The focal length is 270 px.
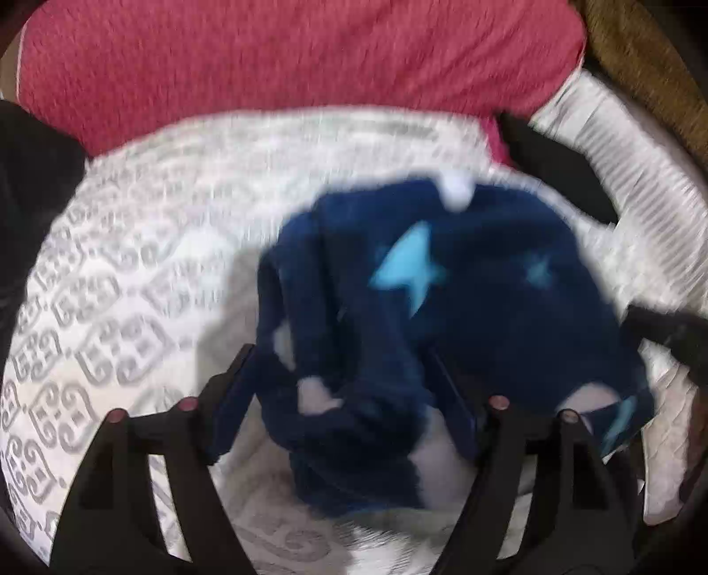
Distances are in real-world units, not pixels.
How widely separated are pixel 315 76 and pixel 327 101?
46 millimetres

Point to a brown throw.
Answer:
(641, 57)

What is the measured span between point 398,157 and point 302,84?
186mm

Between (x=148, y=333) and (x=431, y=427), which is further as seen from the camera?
(x=148, y=333)

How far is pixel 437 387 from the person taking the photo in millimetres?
89

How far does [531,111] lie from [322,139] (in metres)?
0.52

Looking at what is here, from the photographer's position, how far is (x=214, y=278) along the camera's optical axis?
199 millimetres

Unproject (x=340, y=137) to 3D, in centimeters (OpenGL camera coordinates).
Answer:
(-0.3, 19.4, -32.7)

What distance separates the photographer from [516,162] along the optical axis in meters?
0.37

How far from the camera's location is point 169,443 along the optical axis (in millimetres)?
52

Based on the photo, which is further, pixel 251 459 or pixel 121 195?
pixel 121 195

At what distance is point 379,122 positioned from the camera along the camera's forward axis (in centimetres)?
35.0

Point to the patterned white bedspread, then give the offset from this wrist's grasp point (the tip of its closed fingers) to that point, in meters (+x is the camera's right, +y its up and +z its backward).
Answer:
(132, 287), offset (-0.175, 0.031, -0.048)

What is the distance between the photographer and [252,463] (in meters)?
0.12

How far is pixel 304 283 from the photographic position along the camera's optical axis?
0.385 ft

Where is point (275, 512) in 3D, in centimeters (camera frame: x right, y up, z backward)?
(-3.4, -11.7, -9.9)

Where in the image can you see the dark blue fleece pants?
[464,287]

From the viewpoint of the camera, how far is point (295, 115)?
0.34 meters

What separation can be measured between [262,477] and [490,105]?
638mm

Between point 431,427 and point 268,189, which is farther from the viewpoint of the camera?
point 268,189
